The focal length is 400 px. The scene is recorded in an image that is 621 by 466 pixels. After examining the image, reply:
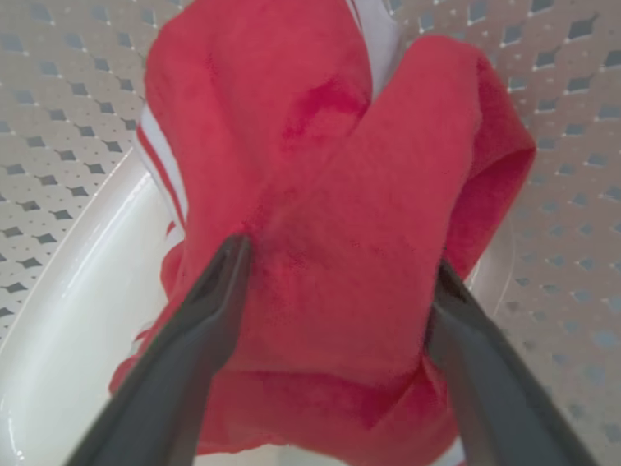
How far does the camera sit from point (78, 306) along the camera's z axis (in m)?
0.20

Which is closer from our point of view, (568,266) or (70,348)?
(568,266)

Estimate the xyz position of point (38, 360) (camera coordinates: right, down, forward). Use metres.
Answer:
(-0.128, 0.060, 0.197)

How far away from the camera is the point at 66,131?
6.21 inches

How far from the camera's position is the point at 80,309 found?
0.20m

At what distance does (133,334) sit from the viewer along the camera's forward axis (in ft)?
0.65

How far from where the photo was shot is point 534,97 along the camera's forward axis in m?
0.12

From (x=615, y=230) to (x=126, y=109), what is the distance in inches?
7.38

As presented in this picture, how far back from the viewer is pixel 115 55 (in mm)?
149

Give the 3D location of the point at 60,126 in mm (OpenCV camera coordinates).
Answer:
(-94, -40, 154)

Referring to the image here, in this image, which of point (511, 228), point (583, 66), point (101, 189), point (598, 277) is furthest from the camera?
point (101, 189)

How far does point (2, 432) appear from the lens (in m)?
0.19

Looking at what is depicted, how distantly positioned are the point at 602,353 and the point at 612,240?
35 mm

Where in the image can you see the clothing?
(325, 140)

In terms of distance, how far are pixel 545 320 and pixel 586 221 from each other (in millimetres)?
39

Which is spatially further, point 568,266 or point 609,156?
point 568,266

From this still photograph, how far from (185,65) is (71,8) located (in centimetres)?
4.5

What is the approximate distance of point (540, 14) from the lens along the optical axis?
0.10 metres
